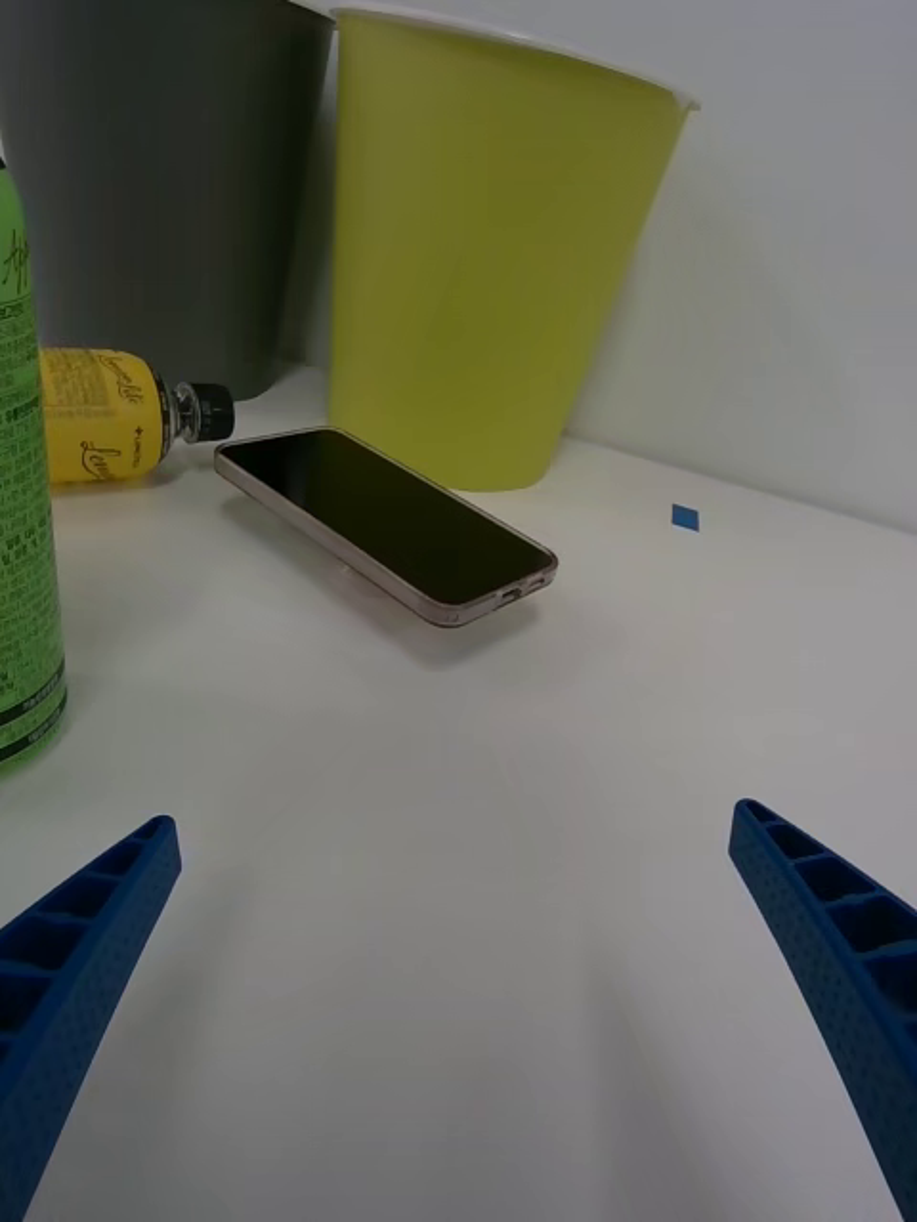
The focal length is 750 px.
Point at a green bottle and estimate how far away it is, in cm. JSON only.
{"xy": [33, 694], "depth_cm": 21.9}
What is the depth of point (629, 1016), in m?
0.204
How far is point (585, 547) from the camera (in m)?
0.448
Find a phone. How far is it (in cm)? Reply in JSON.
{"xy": [428, 548], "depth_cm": 32.1}
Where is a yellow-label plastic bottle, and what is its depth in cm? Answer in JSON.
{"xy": [94, 413], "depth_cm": 35.2}
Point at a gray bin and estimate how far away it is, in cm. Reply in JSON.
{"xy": [163, 184], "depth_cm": 41.7}
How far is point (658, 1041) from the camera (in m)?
0.199
